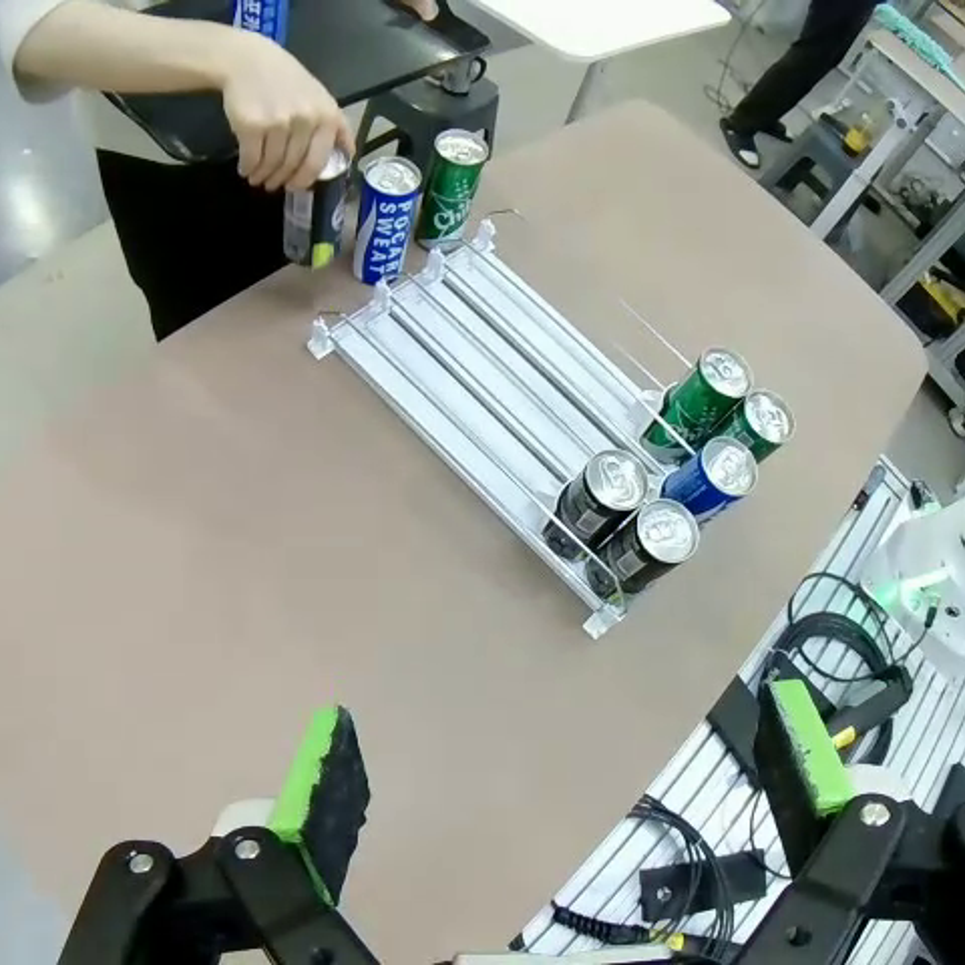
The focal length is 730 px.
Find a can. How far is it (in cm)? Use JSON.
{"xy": [612, 487], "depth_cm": 54.0}
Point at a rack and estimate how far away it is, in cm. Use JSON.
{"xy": [463, 350], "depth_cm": 70.3}
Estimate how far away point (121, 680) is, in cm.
50.4
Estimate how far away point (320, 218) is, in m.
0.570
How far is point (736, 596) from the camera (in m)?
0.677
